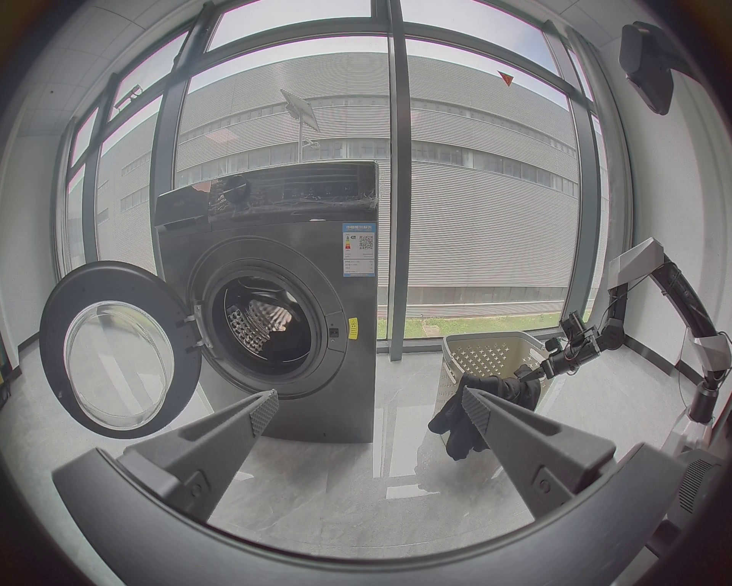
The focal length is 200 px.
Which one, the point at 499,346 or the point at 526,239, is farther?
the point at 526,239

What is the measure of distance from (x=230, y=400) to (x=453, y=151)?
146.8 centimetres

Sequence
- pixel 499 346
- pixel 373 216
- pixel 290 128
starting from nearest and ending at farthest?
pixel 373 216 < pixel 499 346 < pixel 290 128

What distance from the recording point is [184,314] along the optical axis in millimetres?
396

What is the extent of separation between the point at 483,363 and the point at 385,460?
0.515m

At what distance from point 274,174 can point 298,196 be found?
0.078 m

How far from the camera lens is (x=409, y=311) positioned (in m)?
1.134

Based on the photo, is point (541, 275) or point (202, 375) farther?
point (541, 275)

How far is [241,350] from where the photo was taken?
1.741 ft

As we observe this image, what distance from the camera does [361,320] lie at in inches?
17.41

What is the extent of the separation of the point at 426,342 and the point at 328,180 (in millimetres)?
1080

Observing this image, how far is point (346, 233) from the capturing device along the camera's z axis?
0.385m

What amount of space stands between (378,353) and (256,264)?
0.916m

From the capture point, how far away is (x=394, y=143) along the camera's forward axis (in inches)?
31.34

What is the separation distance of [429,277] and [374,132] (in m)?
0.835

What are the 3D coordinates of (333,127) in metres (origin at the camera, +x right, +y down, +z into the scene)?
(-0.168, -0.856, 0.838)

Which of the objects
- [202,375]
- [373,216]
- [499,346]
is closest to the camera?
[373,216]

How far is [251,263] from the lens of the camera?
0.408 metres

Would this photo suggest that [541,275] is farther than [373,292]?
Yes

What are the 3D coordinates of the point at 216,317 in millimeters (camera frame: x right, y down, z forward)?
(-406, 69, 461)

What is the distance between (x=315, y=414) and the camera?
0.534 meters

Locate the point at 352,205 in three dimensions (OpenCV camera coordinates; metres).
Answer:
(-0.024, -0.167, 0.364)

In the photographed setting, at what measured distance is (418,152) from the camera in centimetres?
86.0
